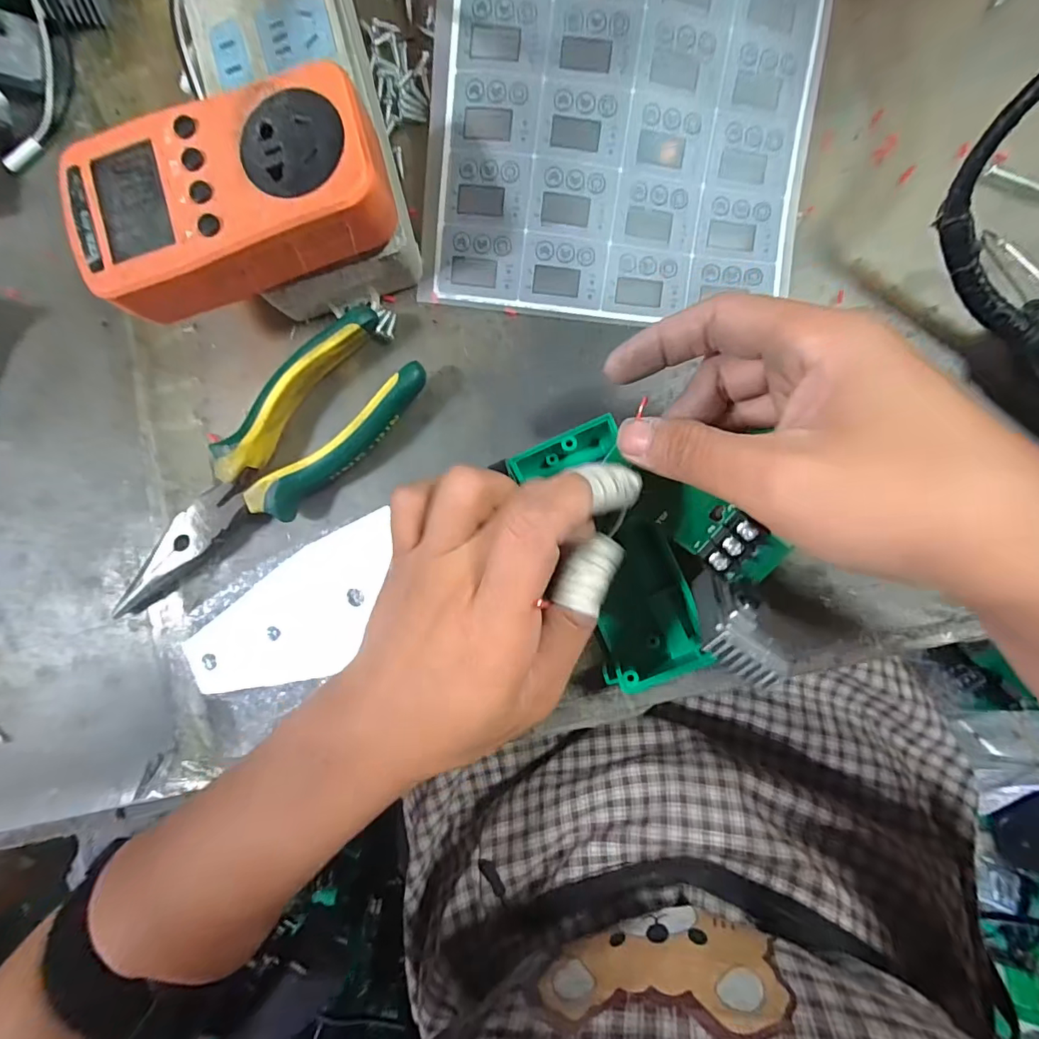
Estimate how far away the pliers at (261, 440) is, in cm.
24.5
